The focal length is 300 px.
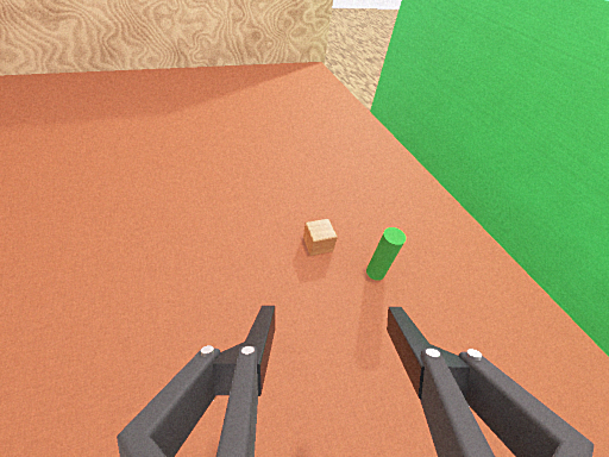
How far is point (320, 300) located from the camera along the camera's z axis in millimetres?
367

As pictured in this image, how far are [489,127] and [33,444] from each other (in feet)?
2.91

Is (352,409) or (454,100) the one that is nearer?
(352,409)

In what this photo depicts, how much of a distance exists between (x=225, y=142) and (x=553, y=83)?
0.62m

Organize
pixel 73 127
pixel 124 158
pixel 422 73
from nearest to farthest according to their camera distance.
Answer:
1. pixel 124 158
2. pixel 73 127
3. pixel 422 73

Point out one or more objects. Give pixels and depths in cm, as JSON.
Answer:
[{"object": "cylinder", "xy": [385, 252], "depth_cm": 35.1}, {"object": "cube", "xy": [319, 237], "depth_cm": 38.9}]

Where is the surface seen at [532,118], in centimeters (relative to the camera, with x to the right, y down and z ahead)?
(45.7, -22.1, 59.4)

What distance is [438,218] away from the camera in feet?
1.59

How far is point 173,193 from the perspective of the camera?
1.511 ft

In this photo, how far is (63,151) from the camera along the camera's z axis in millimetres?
497

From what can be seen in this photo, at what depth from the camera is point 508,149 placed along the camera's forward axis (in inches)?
25.65

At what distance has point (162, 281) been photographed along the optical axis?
0.36 m

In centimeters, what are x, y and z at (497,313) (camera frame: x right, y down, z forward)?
(24.8, 10.9, 38.1)

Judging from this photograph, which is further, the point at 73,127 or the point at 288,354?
the point at 73,127

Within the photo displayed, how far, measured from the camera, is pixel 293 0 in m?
0.73

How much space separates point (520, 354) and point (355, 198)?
0.30 meters

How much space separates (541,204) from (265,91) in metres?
0.65

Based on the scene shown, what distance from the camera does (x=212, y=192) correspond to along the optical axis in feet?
1.54
